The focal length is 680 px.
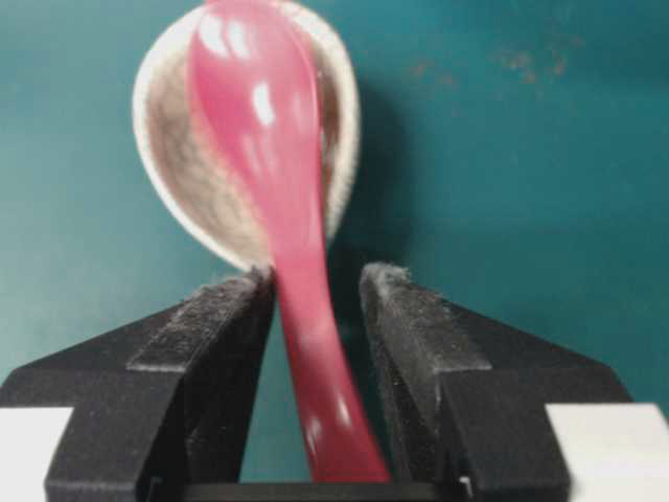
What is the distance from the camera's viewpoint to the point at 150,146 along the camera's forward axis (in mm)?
177

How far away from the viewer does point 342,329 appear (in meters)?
0.181

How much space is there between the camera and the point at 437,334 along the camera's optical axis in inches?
4.31

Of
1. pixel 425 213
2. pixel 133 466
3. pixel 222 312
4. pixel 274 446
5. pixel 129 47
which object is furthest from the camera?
pixel 129 47

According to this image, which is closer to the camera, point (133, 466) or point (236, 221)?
point (133, 466)

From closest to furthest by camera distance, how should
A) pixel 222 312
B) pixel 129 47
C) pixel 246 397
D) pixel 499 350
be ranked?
pixel 499 350 < pixel 222 312 < pixel 246 397 < pixel 129 47

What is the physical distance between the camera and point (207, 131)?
0.186 m

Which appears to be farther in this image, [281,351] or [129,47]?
[129,47]

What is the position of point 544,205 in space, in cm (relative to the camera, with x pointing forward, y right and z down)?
(19.1, 6.0, -1.5)

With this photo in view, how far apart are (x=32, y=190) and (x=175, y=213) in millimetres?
60

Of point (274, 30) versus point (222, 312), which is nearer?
point (222, 312)

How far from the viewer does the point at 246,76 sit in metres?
0.177

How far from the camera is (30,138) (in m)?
0.210

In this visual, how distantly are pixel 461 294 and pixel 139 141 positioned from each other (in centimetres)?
9.4

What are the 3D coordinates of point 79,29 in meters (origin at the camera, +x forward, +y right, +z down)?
(0.225, -0.083, -0.076)

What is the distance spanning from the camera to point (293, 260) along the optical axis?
159 millimetres

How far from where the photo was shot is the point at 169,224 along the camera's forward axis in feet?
0.644

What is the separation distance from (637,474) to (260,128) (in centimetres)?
12.6

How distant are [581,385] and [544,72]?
0.479 feet

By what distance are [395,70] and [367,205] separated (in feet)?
0.156

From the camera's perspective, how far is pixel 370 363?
176 mm

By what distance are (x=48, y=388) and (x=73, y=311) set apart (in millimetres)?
109

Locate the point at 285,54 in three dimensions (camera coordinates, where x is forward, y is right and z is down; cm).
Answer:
(17.3, -1.1, -5.2)
